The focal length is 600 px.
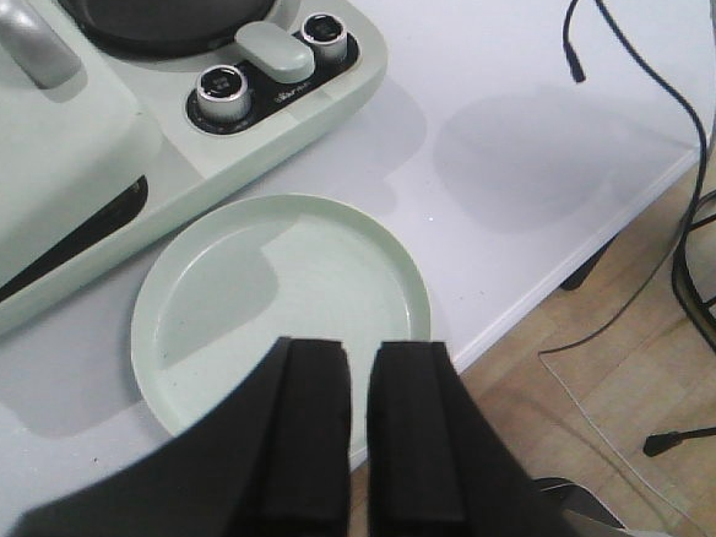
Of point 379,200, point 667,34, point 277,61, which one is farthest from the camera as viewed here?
point 667,34

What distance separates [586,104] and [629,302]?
0.929 m

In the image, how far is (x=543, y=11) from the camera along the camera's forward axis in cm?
54.1

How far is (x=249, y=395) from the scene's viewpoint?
0.091m

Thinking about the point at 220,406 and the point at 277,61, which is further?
the point at 277,61

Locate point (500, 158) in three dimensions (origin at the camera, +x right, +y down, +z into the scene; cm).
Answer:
(11.2, -8.6, 46.6)

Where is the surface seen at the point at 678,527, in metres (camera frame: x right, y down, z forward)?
(0.577, 0.466, 1.104)

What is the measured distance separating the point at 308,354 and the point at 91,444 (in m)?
0.297

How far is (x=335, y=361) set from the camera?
0.107m

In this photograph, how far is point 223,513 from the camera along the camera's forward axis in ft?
0.216

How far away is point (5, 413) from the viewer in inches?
14.17

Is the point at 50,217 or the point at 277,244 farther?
the point at 277,244

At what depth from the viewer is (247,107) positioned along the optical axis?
389 millimetres

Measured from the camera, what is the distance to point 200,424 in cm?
8.3

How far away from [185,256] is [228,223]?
0.036m

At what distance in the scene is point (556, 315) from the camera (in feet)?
4.211

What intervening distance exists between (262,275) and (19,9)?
0.653 ft

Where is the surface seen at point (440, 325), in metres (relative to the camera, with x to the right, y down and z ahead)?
(0.055, 0.038, 0.400)

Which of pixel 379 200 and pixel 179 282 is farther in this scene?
pixel 379 200

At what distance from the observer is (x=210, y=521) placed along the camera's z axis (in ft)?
0.211

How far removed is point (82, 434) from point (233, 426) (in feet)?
1.041

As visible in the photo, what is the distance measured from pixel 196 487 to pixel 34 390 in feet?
1.138

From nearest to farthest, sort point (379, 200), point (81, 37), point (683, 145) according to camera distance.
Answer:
point (81, 37) < point (379, 200) < point (683, 145)
